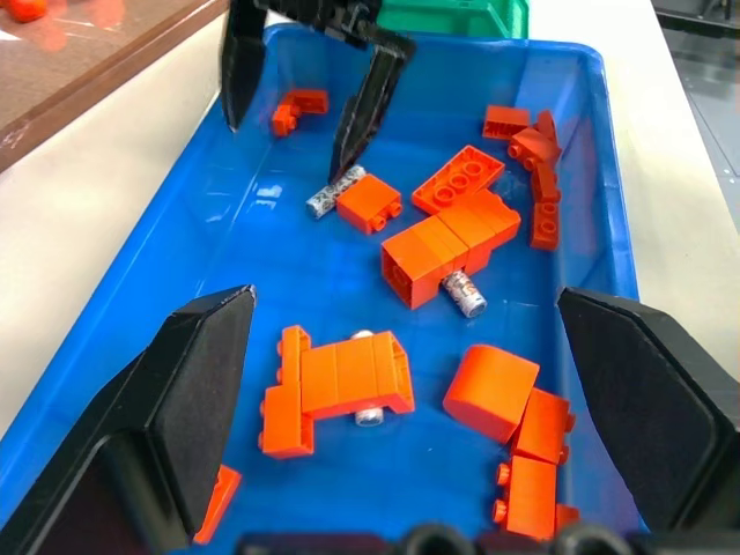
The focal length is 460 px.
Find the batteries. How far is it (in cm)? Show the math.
Location: (464, 291)
Opposite edges: (450, 274), (479, 313)
Apparent size = √((479 − 450)² + (313 − 274)²) = 49 px
Real size ≈ 2.5 cm
Distance from the camera = focal length × real size / apparent size = 460 × 2.5 / 49 = 23.5 cm
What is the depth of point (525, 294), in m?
0.24
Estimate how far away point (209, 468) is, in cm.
7.4
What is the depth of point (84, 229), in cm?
28.3
